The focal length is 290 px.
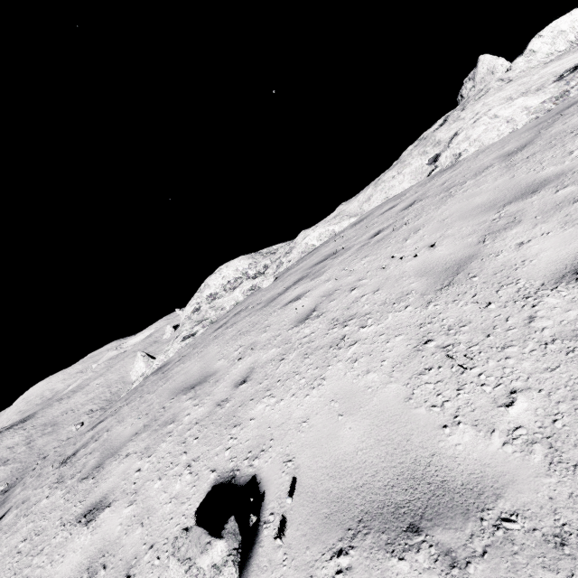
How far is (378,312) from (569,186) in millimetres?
2662

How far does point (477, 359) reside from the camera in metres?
2.24

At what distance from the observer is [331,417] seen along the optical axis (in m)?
2.62

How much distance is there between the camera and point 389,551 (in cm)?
158

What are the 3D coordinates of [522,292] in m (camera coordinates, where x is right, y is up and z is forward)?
(2.04, -0.03, 2.53)

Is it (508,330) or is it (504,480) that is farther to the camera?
(508,330)

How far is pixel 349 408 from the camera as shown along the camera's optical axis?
2.59 metres

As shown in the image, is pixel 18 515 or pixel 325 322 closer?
pixel 325 322

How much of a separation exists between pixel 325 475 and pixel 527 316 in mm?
2016

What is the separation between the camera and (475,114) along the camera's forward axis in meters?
8.95

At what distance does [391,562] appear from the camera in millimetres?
1539

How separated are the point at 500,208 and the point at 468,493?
12.3 ft

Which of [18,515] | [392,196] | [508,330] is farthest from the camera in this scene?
[392,196]

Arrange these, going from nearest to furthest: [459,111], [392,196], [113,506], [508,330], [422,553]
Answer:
[422,553]
[508,330]
[113,506]
[392,196]
[459,111]

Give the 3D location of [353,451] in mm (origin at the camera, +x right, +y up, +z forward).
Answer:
(495, -1243, 2217)

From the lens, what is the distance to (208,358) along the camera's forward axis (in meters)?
5.81

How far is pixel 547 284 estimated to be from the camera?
2.44 m

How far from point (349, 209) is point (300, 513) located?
36.6ft

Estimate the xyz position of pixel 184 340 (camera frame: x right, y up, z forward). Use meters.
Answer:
(-3.78, -1.88, 10.48)

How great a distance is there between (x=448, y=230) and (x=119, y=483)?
18.7 feet

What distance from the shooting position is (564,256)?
2.58m

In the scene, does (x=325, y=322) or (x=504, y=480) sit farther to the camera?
(x=325, y=322)

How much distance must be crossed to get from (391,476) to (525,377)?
110 centimetres
